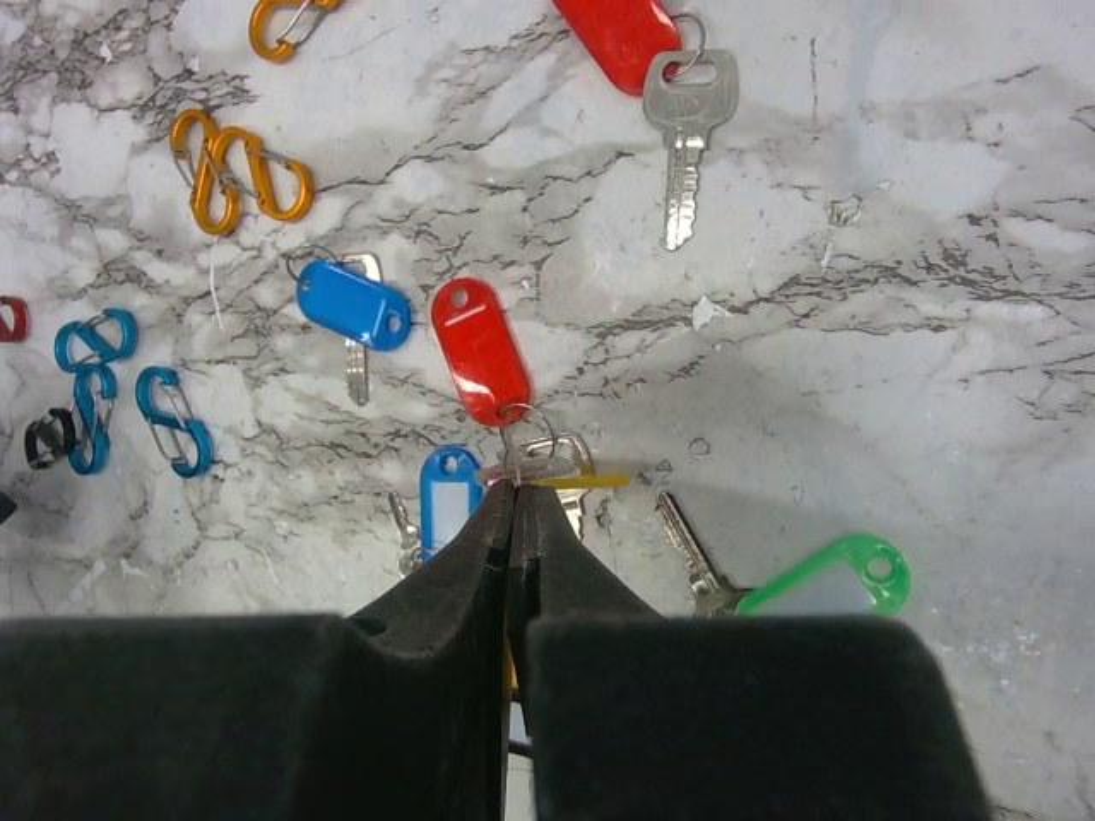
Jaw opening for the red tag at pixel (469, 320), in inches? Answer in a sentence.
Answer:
The span of the red tag at pixel (469, 320) from edge to edge is 0.9 inches.
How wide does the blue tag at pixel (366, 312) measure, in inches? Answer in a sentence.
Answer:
Edge to edge, the blue tag at pixel (366, 312) spans 0.8 inches.
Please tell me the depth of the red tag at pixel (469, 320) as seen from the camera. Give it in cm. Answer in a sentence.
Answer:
The red tag at pixel (469, 320) lies at roughly 21.1 centimeters from the camera.
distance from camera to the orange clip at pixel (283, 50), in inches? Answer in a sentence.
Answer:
From where the picture was taken, the orange clip at pixel (283, 50) is about 9.3 inches away.
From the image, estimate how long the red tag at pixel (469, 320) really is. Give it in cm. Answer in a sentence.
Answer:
The length of the red tag at pixel (469, 320) is about 4.8 centimeters.
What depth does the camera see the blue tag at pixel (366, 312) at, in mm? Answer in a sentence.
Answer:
The blue tag at pixel (366, 312) lies at roughly 228 millimeters from the camera.
